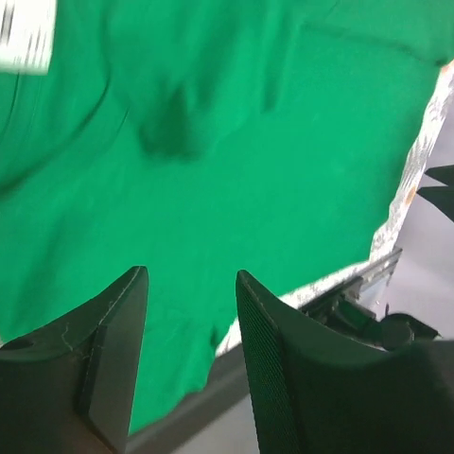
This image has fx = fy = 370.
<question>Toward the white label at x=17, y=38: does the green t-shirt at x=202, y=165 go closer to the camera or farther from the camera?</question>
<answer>closer</answer>
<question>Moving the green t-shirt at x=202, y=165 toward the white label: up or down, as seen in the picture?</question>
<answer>up</answer>
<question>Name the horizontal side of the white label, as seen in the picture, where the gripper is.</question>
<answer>right</answer>
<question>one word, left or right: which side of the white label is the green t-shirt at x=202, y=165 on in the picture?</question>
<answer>right</answer>
